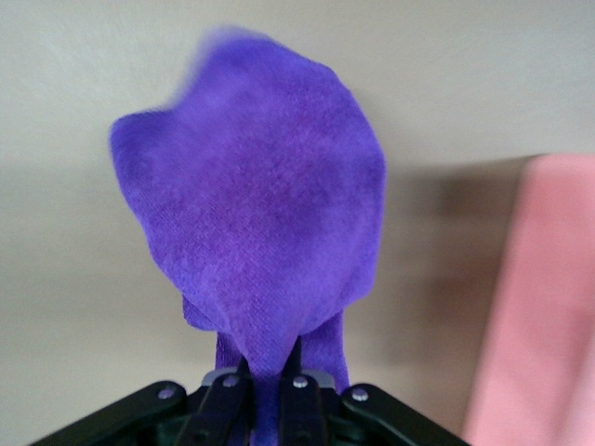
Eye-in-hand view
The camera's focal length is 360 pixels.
Tell me the distance from the camera to the surface at 537,271.
about 0.262 m
Say whether the surface at 336,396 sits closer to the lens than the surface at 235,347 does. Answer yes or no.
yes
Could you estimate how far the surface at 352,360 is from the camera?
about 0.282 m
Based on this photo, what's the distance between the surface at 537,271 and the surface at 200,252?
about 0.241 m
Need depth of the surface at 411,109 from the camera.
about 0.232 m
